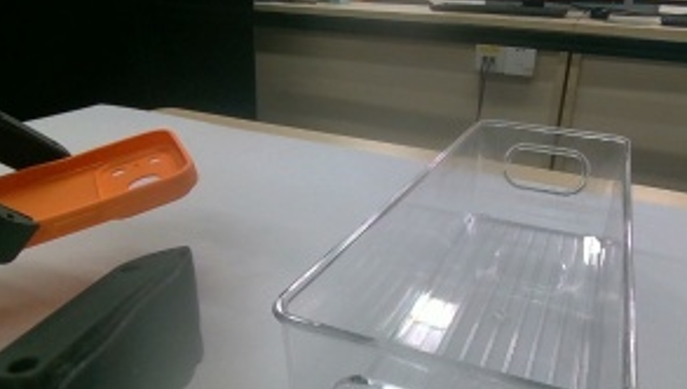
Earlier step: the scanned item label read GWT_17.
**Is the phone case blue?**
No, the phone case is orange.

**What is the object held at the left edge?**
A phone case

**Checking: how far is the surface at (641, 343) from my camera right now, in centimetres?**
around 23.6 cm

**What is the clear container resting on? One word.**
Table

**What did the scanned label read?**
GWT_17

